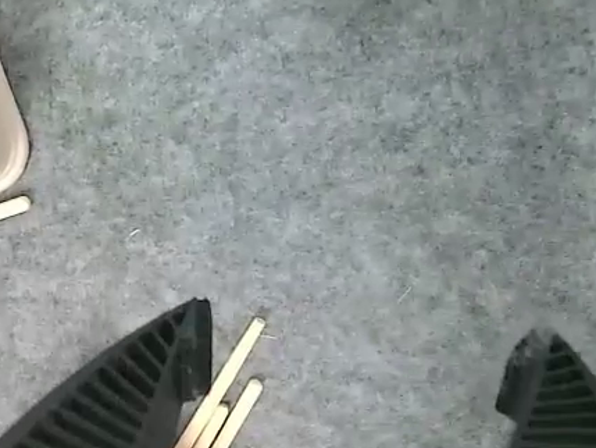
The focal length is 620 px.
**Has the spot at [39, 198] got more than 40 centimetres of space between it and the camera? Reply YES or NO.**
NO

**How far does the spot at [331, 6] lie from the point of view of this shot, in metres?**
Looks like 0.212 metres.

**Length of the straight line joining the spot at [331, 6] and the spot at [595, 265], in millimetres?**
About 127 millimetres apart.

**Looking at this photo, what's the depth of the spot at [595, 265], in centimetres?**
Close to 22.5 centimetres.

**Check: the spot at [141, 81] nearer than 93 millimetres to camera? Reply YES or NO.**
NO

